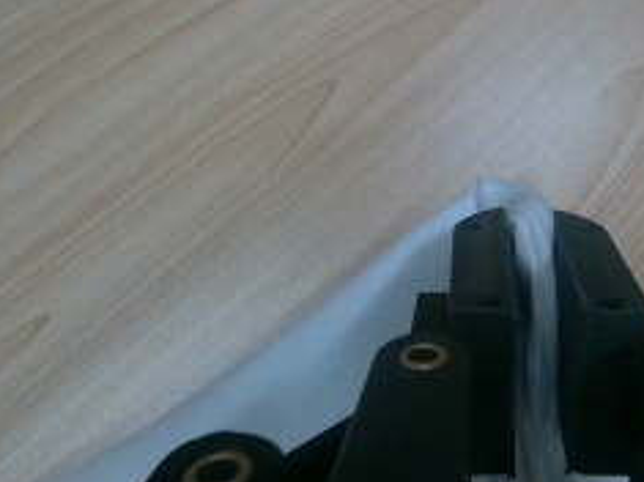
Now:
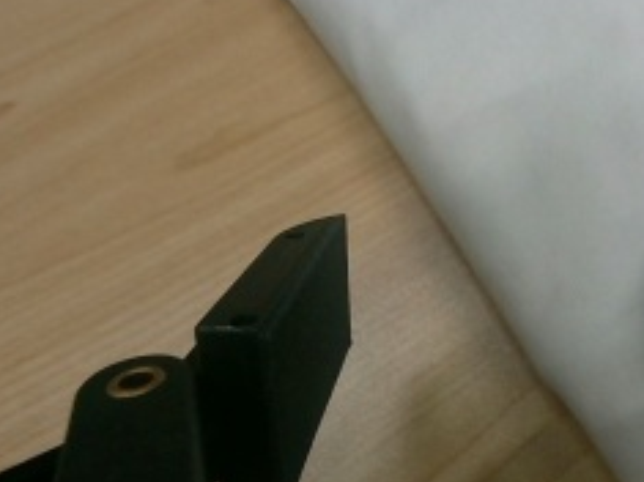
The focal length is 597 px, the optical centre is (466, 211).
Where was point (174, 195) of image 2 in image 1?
out of view
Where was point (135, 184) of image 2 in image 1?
out of view
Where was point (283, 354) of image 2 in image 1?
on the gripper
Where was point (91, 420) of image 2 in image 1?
on the gripper
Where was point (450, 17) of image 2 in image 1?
out of view
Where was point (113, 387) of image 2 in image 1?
on the gripper
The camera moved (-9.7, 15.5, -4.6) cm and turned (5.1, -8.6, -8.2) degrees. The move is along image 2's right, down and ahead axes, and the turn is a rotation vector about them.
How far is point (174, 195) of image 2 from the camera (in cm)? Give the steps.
Match in image 1: out of view, so can't triangulate
Depth ≈ 15.4 cm
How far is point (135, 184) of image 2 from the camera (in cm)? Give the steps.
Match in image 1: out of view, so can't triangulate
Depth ≈ 15.7 cm
